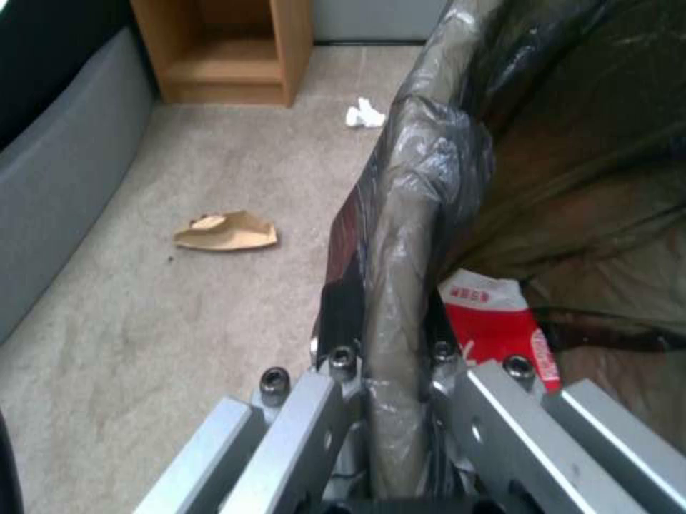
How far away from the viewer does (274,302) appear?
2.271 ft

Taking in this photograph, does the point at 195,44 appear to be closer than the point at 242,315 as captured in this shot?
No

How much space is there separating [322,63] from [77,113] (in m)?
0.716

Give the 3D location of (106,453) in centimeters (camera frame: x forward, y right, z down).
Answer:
(54.9, -37.2, 22.6)

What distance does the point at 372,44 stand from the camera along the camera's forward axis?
1.221m

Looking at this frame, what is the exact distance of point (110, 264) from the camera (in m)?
0.770

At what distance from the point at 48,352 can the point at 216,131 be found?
580 millimetres

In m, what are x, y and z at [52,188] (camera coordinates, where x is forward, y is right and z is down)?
(0.723, -0.603, -0.116)

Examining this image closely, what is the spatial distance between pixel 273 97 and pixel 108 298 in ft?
2.019

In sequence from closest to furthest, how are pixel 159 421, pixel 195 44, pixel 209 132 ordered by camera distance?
pixel 159 421
pixel 209 132
pixel 195 44

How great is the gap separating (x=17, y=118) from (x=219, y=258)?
42.6 cm

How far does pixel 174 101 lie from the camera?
1111 millimetres

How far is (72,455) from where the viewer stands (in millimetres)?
538

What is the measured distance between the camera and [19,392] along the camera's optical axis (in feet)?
1.967

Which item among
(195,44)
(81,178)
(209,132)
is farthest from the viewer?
(195,44)

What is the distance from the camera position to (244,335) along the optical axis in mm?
658

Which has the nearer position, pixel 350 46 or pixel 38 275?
pixel 38 275

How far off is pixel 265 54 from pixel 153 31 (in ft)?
1.052

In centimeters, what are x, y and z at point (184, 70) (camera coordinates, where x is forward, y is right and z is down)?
(107.4, -48.5, -44.5)

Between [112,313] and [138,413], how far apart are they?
0.613 ft

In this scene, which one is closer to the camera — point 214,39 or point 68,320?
point 68,320

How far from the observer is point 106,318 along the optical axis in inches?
26.63

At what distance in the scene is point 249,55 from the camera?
43.54 inches
